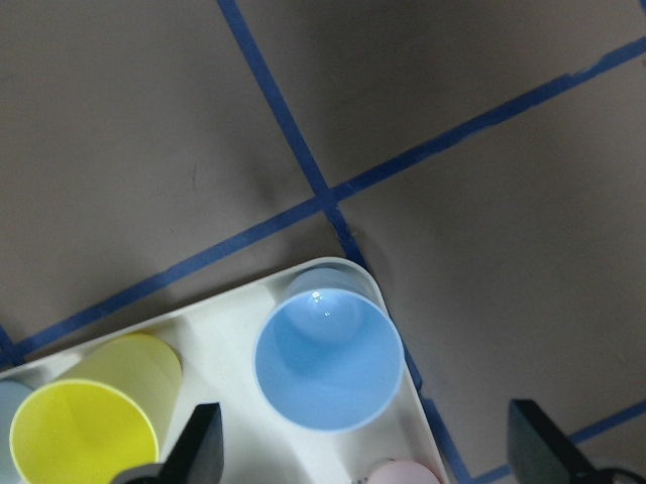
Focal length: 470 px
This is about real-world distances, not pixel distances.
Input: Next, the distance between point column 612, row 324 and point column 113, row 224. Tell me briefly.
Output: Somewhere around 349 mm.
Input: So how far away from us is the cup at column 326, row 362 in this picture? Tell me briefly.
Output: 302 mm or so.
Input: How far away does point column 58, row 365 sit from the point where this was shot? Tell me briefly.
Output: 315 mm, roughly.
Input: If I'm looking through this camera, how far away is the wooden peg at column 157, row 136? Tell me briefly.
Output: No wooden peg in view, so I can't say.
